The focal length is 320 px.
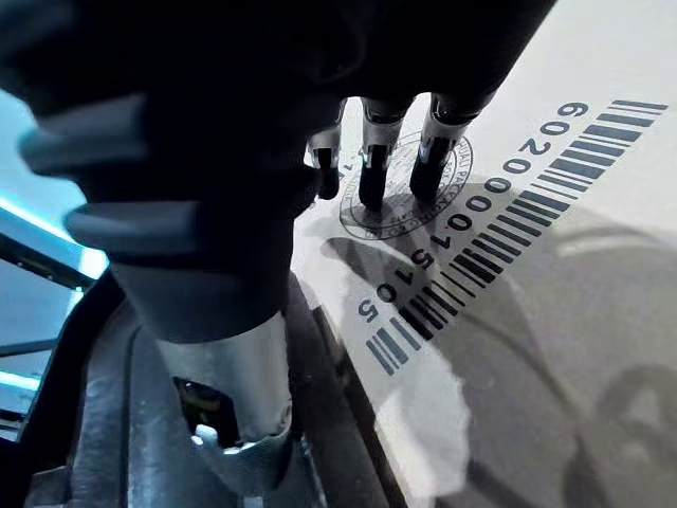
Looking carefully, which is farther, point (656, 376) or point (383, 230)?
point (383, 230)

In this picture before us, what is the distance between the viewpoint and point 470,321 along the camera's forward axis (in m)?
0.11

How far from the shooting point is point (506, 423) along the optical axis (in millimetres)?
89

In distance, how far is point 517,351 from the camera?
9.7 centimetres

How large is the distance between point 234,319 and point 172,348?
0.01 meters

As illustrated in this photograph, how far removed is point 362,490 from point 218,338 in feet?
0.21

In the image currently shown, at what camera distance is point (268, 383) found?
0.07 m

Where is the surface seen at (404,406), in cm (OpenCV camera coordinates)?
(2.5, 4.7, 10.7)

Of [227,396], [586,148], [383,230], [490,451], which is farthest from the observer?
[383,230]

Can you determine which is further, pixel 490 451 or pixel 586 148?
pixel 586 148

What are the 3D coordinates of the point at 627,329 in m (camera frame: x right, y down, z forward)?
(0.080, 0.017, 0.086)

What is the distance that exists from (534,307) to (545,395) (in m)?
0.03

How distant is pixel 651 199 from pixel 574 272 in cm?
3.2

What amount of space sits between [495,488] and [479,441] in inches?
0.44

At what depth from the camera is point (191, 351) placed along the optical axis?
0.06m

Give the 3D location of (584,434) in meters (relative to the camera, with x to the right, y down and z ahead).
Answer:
(0.064, 0.042, 0.080)

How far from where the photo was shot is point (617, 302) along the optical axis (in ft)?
0.29

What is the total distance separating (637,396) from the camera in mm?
77

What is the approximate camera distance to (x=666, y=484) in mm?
68

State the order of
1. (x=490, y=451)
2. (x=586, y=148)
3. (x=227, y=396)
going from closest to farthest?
(x=227, y=396) → (x=490, y=451) → (x=586, y=148)

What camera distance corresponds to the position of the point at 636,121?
0.11 meters

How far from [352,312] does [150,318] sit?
9.1 cm

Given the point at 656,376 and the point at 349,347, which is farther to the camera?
the point at 349,347
